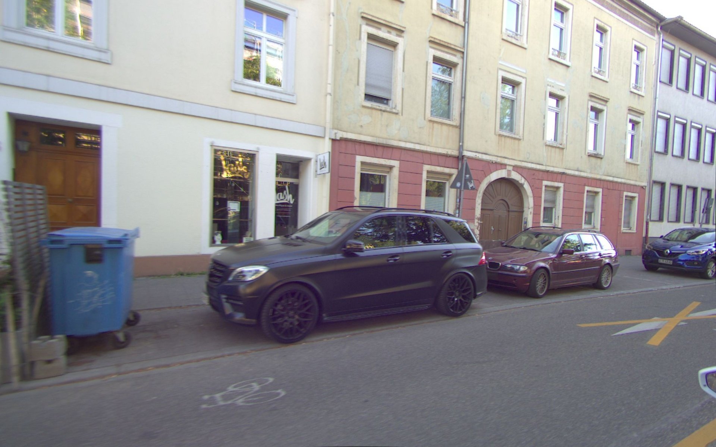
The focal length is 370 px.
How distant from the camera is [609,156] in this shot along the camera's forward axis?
17.3 metres

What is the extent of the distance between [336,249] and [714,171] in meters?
28.7

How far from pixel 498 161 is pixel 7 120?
13.1 meters

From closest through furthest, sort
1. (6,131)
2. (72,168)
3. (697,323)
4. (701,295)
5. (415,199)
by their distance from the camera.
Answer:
(697,323) < (6,131) < (72,168) < (701,295) < (415,199)

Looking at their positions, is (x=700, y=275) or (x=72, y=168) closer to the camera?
(x=72, y=168)

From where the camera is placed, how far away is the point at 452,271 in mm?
6040

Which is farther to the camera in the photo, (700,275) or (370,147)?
(700,275)

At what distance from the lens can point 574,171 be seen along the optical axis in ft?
51.4

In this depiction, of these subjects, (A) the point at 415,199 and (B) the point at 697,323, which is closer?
(B) the point at 697,323

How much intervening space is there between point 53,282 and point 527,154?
1444 centimetres

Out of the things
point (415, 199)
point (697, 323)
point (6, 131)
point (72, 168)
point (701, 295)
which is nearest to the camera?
point (697, 323)

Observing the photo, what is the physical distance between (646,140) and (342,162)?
1763 cm

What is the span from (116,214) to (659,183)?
24.5 meters

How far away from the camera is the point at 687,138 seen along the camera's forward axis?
69.3 ft

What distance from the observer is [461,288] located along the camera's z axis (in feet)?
20.6

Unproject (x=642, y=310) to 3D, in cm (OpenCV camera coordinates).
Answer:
(522, 150, 680)

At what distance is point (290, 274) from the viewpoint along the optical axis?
4.57 meters

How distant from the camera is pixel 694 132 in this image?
2139cm

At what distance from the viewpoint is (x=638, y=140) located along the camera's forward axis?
18567 mm

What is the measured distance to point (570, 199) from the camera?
15731 mm

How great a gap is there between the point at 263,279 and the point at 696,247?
1419 cm

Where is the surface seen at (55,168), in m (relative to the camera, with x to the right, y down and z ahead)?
(-6.16, -1.12, 7.42)

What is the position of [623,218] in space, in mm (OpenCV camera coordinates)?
(13373, -365, 18670)
